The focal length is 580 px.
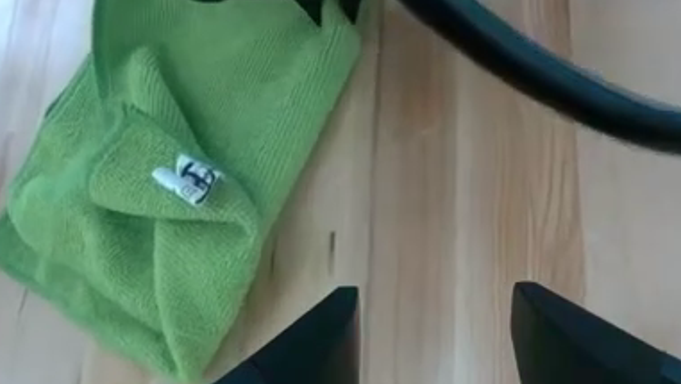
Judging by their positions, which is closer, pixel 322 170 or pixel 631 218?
pixel 631 218

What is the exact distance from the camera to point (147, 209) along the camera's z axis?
22.3cm

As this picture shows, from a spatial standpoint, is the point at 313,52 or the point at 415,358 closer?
the point at 415,358

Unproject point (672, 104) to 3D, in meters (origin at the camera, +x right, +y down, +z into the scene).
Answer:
(0.112, -0.030, 0.188)

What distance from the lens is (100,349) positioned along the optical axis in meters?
0.261

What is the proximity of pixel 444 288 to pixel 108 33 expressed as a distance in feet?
0.623

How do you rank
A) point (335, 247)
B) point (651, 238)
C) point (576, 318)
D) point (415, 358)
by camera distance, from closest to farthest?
1. point (576, 318)
2. point (651, 238)
3. point (415, 358)
4. point (335, 247)

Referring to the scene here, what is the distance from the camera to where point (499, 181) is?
20.6cm

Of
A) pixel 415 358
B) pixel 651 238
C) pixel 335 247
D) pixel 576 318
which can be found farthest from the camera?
pixel 335 247

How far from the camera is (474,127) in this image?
0.713ft

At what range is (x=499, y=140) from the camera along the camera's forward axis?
0.693 ft

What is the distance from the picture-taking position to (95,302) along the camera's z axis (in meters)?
0.264

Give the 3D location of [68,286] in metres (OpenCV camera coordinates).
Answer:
(-0.125, 0.044, 0.274)

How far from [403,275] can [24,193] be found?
0.185 meters

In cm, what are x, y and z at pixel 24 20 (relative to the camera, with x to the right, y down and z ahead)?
(-19.3, -10.5, 37.0)

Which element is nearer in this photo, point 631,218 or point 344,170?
point 631,218

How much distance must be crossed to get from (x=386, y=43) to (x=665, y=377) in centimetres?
20.2

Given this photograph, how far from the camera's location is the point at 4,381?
0.280 m

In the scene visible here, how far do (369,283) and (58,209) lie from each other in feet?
0.454

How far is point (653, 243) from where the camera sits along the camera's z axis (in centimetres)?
17.7

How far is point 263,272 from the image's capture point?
0.237 m

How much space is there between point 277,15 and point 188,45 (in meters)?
0.044

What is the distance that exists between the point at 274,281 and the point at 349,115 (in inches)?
2.95
